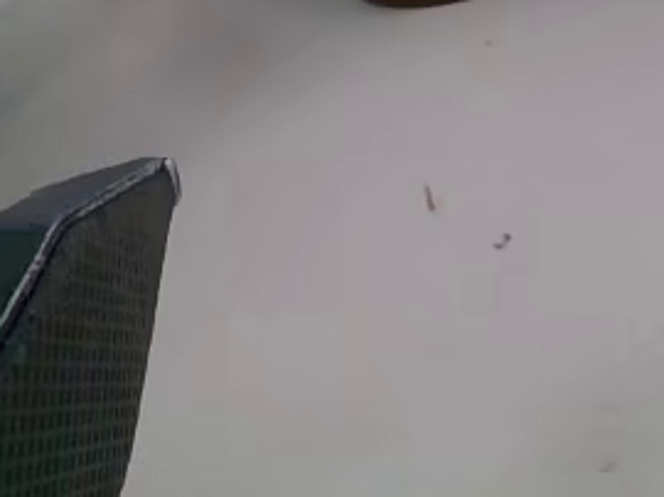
Which of the point at 480,178 and the point at 557,495 is at the front, depth-wise? Return JSON.
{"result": "point at 557,495"}
depth check: the point at 542,215 beyond the point at 357,13? Return JSON.
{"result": false}
Say which is more distant from the camera: the point at 50,252 or the point at 323,57. Return JSON.
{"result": "point at 323,57"}
